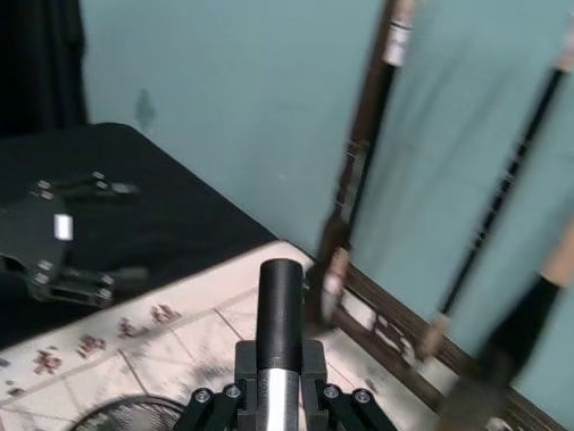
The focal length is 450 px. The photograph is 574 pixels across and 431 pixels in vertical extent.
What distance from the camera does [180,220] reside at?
0.563 meters

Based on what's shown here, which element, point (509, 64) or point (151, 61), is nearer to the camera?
point (509, 64)

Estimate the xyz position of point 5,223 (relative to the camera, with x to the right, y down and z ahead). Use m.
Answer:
(-0.195, 0.006, 0.296)

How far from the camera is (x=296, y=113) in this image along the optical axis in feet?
1.618

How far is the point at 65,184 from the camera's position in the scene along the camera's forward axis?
0.330 metres

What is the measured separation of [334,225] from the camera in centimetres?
33.8

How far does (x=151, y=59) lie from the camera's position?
0.678 m

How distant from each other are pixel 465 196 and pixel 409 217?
59 mm

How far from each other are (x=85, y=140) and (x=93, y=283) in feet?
1.628

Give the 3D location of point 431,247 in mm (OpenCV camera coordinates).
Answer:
(131, 29, 419)

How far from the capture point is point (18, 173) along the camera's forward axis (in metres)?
0.606

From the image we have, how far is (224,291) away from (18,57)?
70.5cm

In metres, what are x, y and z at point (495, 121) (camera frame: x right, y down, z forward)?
(0.157, -0.071, 0.347)

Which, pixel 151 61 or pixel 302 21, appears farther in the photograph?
pixel 151 61

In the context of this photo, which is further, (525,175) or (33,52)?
(33,52)

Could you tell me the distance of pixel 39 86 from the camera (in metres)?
0.840

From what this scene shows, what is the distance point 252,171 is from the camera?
57.5 centimetres

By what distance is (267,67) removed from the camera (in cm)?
50.5

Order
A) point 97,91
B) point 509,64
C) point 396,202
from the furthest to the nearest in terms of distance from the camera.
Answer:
1. point 97,91
2. point 396,202
3. point 509,64

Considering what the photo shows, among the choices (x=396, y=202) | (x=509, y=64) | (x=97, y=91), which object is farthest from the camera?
(x=97, y=91)

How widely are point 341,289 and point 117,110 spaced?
2.077 ft

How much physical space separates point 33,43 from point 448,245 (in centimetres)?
81.0

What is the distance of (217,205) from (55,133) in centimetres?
34.2
